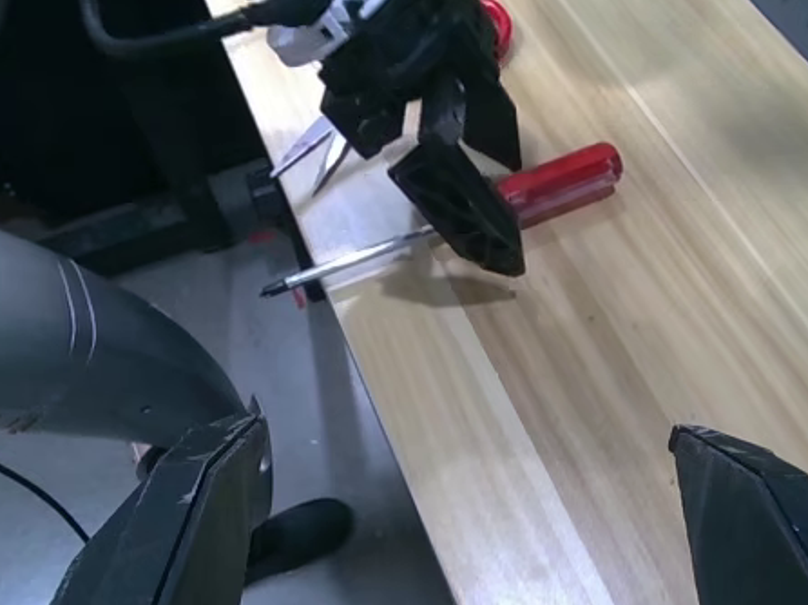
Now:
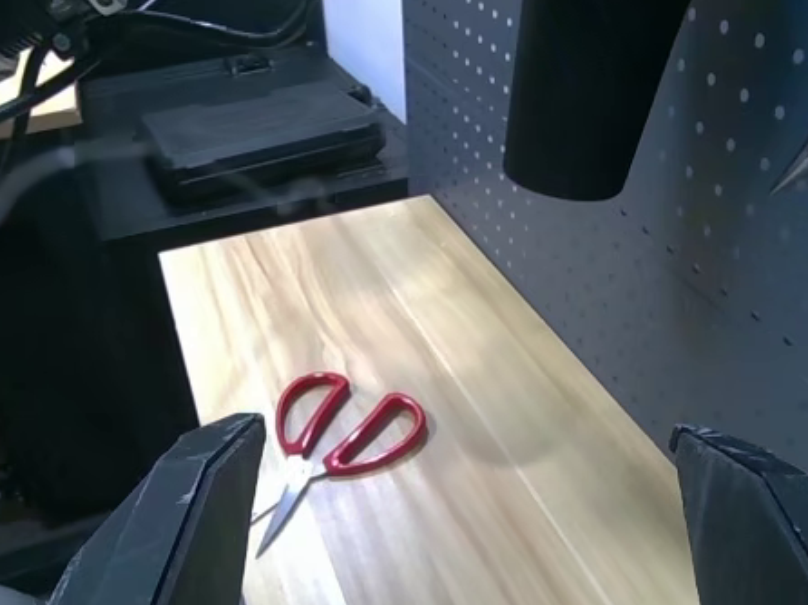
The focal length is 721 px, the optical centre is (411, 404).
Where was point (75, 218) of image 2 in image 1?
out of view
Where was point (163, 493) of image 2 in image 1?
on the gripper
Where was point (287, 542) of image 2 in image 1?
[354, 181]
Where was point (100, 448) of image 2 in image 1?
[93, 131]
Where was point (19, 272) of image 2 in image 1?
out of view
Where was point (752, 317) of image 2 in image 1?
out of view
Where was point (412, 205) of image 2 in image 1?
out of view
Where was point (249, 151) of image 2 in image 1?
out of view
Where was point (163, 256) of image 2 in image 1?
out of view
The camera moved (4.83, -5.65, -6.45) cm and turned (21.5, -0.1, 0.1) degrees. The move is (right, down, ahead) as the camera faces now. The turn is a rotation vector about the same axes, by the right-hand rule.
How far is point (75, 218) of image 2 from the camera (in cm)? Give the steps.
In image 1: out of view, so can't triangulate
Depth by eye ~ 76.0 cm
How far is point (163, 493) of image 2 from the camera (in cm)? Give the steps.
In image 1: it moves with the camera, so can't triangulate
Depth by eye ~ 9.5 cm
